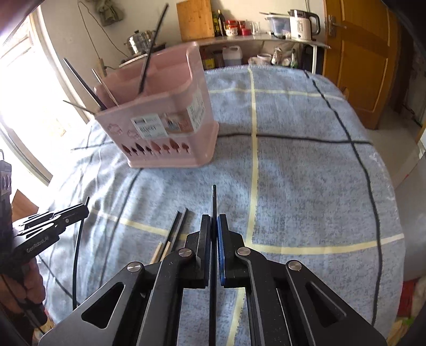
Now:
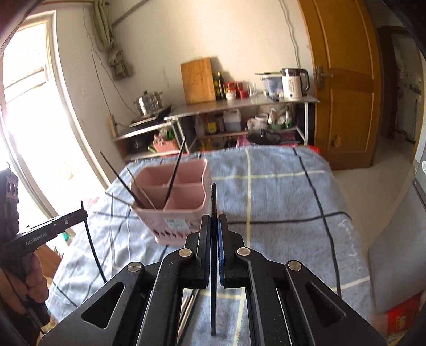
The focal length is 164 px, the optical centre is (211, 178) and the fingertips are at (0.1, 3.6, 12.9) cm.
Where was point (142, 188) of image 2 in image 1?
[109, 89]
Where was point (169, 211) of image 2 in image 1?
[137, 101]
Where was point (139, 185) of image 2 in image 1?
[107, 86]
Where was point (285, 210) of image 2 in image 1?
[303, 126]
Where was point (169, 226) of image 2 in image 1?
[139, 133]
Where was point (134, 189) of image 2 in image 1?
[100, 93]
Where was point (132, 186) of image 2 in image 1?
[98, 91]
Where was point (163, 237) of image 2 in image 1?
[135, 156]
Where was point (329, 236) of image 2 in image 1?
[362, 166]
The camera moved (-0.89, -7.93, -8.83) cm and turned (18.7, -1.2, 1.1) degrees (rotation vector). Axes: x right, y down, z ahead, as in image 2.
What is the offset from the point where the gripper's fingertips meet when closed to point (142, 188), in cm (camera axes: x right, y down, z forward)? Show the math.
In image 1: (109, 89)
Lens distortion: too large to triangulate
Depth by eye ≈ 30.0 cm
Right of the camera ≈ -13.6 cm
Down from the camera ≈ 1.8 cm
Offset = (right, down, depth) − fingertips = (-13.6, 1.8, 30.0) − (0.1, 3.6, 12.9) = (-13.7, -1.8, 17.1) cm
Would closing now pinch that exact spot? no
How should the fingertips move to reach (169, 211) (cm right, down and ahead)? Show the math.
In image 1: (137, 101)
Lens distortion: too large to triangulate
Depth by eye ≈ 25.2 cm
Right of the camera ≈ -6.8 cm
Down from the camera ≈ 5.2 cm
Offset = (right, down, depth) − fingertips = (-6.8, 5.2, 25.2) − (0.1, 3.6, 12.9) = (-6.9, 1.6, 12.3) cm
Would closing now pinch that exact spot? no
